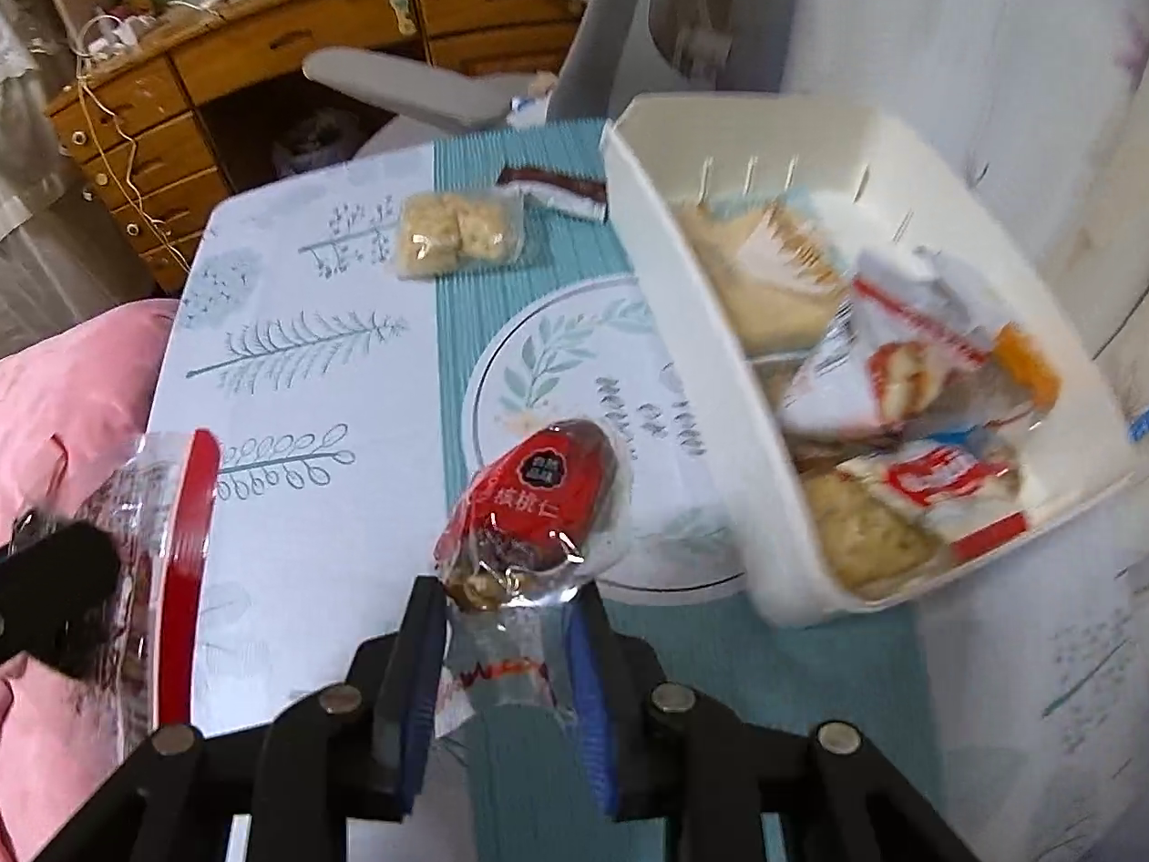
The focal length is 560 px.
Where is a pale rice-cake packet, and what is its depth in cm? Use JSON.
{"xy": [461, 234], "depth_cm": 34.1}
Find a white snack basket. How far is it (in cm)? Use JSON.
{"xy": [693, 293], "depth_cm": 22.6}
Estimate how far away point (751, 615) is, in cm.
23.5
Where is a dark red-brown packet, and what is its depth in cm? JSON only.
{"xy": [557, 189], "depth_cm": 36.6}
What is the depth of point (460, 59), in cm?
90.5
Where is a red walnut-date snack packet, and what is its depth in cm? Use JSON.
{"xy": [538, 498], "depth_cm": 11.6}
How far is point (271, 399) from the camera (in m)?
0.323
